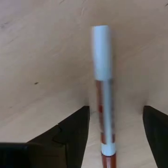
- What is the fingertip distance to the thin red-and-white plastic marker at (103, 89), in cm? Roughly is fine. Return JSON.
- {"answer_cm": 2}
